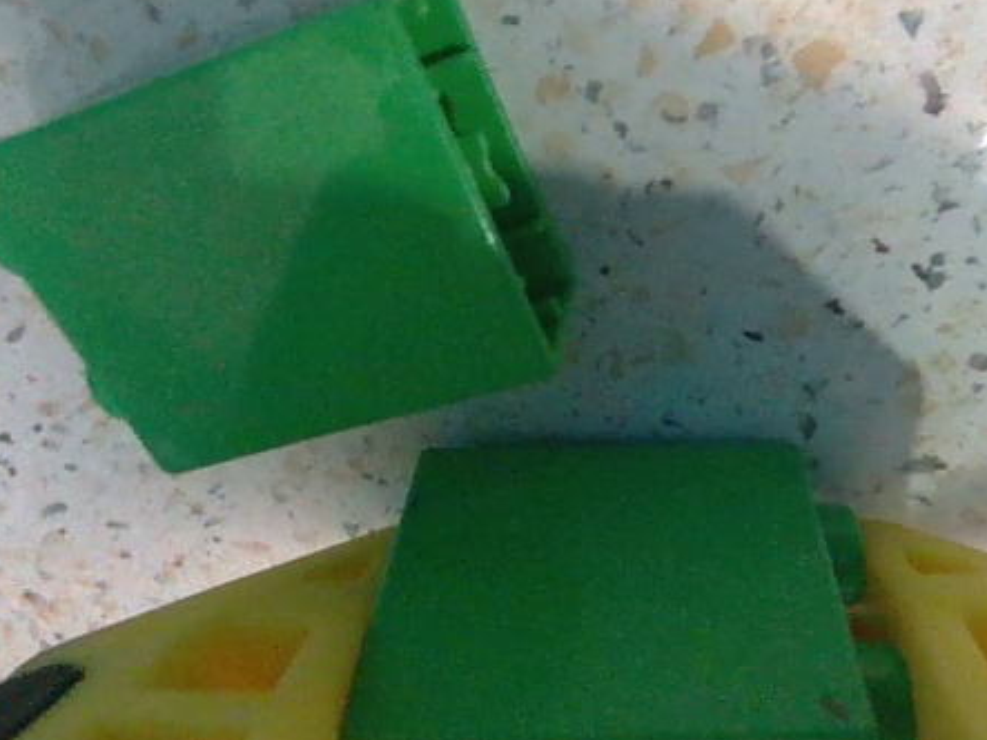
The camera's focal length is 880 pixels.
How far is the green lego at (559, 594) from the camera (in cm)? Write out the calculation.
True size ≈ 4.5 cm
Edges: (379, 598), (860, 589)
Size in the image = √((860 - 379)² + (598 - 589)²) = 481 px
Depth = focal length · true size / size in the image = 880 · 4.5 / 481 = 8.2 cm
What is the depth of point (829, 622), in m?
0.071
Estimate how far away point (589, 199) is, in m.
0.079
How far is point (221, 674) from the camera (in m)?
0.072
